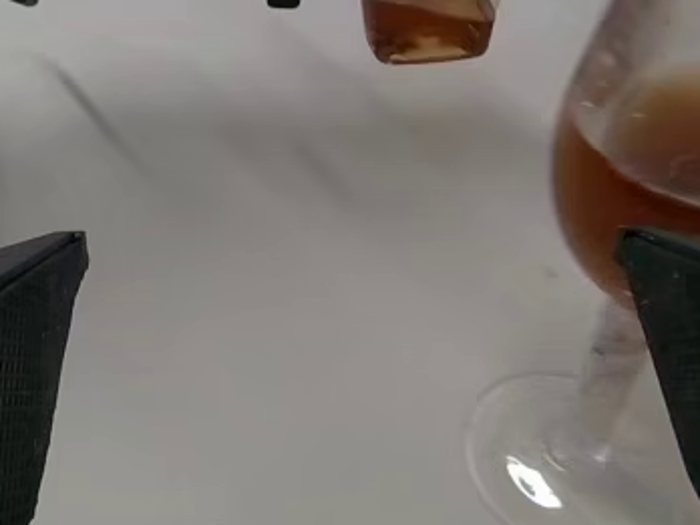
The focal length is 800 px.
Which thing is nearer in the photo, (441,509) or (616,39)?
(616,39)

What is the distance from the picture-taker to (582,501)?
264 millimetres

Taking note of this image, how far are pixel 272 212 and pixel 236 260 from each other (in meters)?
0.034

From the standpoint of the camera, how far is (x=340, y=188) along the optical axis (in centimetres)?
36.1

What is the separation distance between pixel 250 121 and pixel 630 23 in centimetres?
25.3

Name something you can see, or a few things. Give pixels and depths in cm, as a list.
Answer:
- little amber drink [427, 23]: 33.6 cm

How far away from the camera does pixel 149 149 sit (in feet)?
1.217

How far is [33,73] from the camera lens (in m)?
0.410

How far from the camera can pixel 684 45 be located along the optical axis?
0.518 feet

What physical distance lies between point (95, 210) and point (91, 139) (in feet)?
0.176

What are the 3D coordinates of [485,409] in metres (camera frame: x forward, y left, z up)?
(0.285, -0.046, -0.050)

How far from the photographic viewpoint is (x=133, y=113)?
15.38 inches

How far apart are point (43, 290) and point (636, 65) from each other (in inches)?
5.17

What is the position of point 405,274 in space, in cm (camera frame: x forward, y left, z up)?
(32.6, -2.2, -0.5)

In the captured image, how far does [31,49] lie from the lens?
1.395 feet

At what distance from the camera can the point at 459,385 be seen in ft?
0.955

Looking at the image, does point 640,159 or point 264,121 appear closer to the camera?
point 640,159
